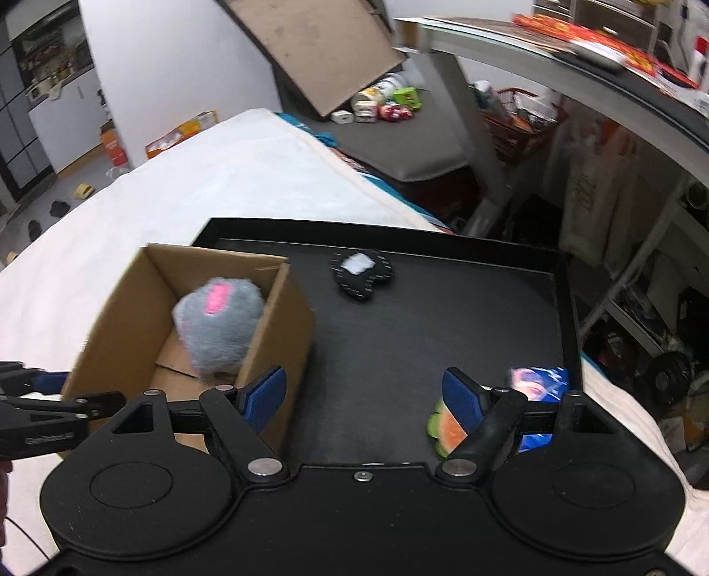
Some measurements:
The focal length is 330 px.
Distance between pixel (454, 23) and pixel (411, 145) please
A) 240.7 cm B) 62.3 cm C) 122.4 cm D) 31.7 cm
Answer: D
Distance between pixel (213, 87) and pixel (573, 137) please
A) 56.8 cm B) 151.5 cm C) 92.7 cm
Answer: B
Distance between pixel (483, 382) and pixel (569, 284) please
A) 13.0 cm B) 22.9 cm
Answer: A
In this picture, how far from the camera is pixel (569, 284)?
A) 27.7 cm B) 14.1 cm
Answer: A
